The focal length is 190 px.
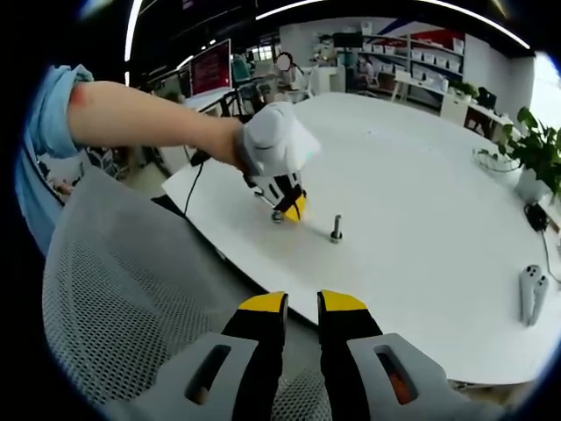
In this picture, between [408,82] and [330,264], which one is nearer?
[330,264]

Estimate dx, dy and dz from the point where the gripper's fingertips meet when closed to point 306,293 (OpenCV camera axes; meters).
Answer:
(0.009, 0.065, 0.125)

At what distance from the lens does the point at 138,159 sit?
2.861 m

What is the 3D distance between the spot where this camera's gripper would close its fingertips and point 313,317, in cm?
13.4

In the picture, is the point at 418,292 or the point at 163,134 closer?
the point at 163,134

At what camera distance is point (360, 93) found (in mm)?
3760

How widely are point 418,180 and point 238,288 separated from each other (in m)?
0.468

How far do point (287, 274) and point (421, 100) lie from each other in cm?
503.0

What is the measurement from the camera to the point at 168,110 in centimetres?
16.8

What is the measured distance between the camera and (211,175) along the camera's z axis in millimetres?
511

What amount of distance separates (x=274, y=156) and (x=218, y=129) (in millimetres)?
93

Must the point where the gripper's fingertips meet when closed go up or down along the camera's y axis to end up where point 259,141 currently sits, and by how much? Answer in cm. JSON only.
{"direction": "up", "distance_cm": 11.8}

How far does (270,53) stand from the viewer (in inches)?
119.07

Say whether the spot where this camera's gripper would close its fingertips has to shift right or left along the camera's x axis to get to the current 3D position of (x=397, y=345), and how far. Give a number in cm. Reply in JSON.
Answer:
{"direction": "right", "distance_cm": 2.9}

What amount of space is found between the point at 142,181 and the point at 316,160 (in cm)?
332.5

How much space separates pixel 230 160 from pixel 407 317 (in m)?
0.326

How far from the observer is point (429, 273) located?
234mm

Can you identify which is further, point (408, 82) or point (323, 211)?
point (408, 82)

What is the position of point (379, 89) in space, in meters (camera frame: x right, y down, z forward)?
(2.158, -2.999, 3.508)

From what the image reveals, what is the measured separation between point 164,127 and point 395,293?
39.0cm

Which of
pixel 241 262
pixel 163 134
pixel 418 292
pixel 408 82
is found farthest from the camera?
pixel 408 82

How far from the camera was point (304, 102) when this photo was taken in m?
0.930

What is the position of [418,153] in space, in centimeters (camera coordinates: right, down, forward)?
(39.8, -18.1, 47.1)

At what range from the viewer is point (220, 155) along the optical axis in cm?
21.5

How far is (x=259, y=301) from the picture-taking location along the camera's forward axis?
94mm

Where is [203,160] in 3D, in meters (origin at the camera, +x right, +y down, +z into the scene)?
(-0.317, -0.182, 0.592)

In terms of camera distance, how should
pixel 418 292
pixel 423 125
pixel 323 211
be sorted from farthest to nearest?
1. pixel 423 125
2. pixel 323 211
3. pixel 418 292
